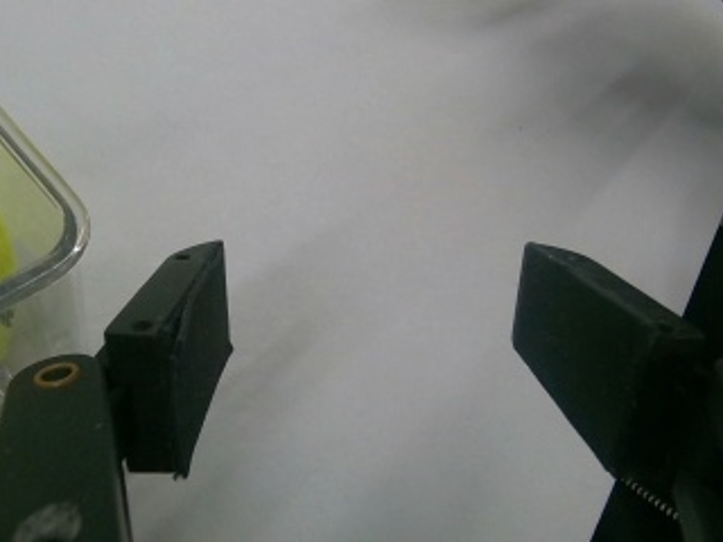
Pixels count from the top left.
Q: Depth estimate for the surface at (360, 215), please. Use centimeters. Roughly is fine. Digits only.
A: 20
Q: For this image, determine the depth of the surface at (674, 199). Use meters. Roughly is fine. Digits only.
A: 0.29
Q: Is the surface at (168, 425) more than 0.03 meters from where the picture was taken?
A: Yes.
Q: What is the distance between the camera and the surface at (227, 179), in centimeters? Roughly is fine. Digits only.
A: 18
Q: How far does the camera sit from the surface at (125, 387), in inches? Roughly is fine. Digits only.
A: 3
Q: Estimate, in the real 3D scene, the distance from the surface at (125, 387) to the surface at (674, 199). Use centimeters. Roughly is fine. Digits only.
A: 31
